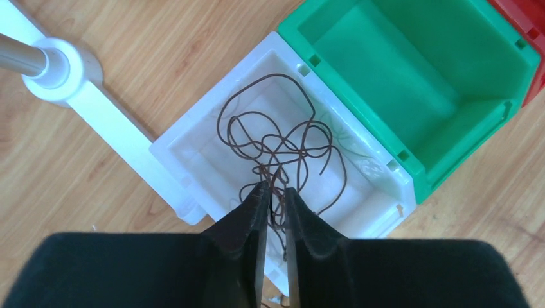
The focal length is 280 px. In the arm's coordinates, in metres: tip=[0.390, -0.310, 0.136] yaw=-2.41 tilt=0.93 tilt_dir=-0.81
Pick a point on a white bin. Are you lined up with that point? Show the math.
White bin: at (375, 205)
Where the gripper would land if lowered straight down: (281, 182)
Offset right in the image: about 0.083 m
Offset up in the image: about -0.017 m
Image right, in the arm's axes = (cos(yaw), sin(yaw)) = (cos(-2.41), sin(-2.41)) = (-0.744, -0.668)
Image up, in the arm's axes = (-sin(yaw), cos(yaw)) = (0.668, -0.744)
Move = offset right * image right + offset up * image up = 0.083 * (-0.744, -0.668) + (-0.017) * (0.668, -0.744) = (-0.073, -0.043) m
New position = tip + move = (0.390, -0.310) + (-0.073, -0.043) = (0.317, -0.353) m
Length of the move = sqrt((-0.073)^2 + (-0.043)^2) = 0.085 m
Lined up (within 0.02 m)? 0.085 >= 0.02, so no
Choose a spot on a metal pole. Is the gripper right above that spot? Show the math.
Metal pole: at (21, 57)
Where the gripper would land if lowered straight down: (281, 182)
Offset right in the image: about -0.195 m
Offset up in the image: about 0.091 m
Image right, in the arm's axes = (cos(yaw), sin(yaw)) = (cos(-2.41), sin(-2.41)) = (-0.744, -0.668)
Image up, in the arm's axes = (-sin(yaw), cos(yaw)) = (0.668, -0.744)
Move = offset right * image right + offset up * image up = -0.195 * (-0.744, -0.668) + 0.091 * (0.668, -0.744) = (0.206, 0.063) m
New position = tip + move = (0.390, -0.310) + (0.206, 0.063) = (0.596, -0.247) m
Length of the move = sqrt(0.206^2 + 0.063^2) = 0.215 m
Lined up (within 0.02 m)? 0.215 >= 0.02, so no
